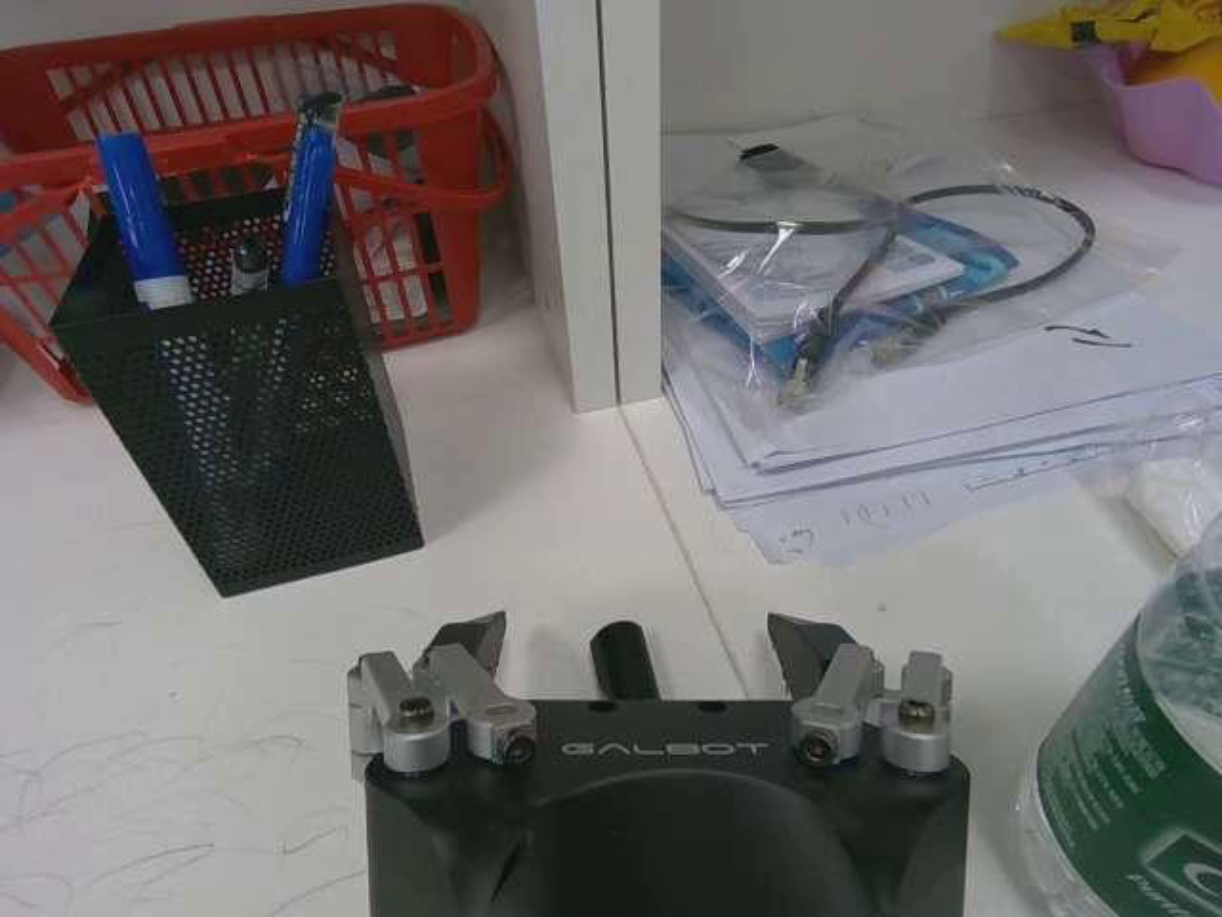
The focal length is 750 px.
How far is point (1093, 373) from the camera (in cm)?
30.4
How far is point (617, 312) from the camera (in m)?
0.291
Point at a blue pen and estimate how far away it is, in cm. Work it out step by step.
Pixel: (146, 230)
Opposite edges: (119, 227), (165, 214)
Size in pixels = √((165 - 119)² + (227 - 214)²) = 48 px
True size ≈ 1.3 cm
Distance = focal length · true size / size in pixels = 750 · 1.3 / 48 = 20.3 cm
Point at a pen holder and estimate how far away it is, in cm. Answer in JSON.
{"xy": [249, 402], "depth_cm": 21.2}
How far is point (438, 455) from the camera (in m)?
0.306
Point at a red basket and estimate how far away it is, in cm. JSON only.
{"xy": [210, 90], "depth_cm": 40.1}
